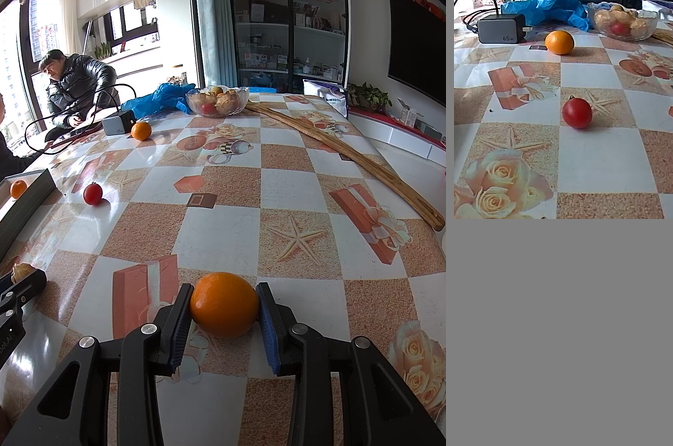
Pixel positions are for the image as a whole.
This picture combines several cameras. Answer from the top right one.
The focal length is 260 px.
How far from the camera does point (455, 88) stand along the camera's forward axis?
0.25m

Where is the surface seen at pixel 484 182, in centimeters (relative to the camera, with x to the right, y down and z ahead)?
(-4.8, 4.3, 14.5)

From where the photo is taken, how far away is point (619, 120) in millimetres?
207

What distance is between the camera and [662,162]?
0.17 meters

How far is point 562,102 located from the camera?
22.8 cm

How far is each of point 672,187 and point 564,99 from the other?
121mm

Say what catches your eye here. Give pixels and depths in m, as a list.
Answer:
- grey charger (501, 28): 0.360 m

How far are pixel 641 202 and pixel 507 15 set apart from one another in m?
0.33

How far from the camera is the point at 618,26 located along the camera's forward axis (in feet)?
1.28

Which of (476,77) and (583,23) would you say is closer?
(476,77)

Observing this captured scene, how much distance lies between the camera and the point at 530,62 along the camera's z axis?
12.00 inches

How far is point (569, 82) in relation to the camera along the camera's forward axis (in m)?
0.26

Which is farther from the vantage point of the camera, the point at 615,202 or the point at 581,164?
the point at 581,164

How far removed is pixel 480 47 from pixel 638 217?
1.057ft

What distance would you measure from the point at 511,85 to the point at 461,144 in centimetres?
9.3

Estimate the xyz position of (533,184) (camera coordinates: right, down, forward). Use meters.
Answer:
(-0.018, 0.044, 0.147)

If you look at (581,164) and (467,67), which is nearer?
(581,164)

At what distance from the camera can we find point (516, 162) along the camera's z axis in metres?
0.16
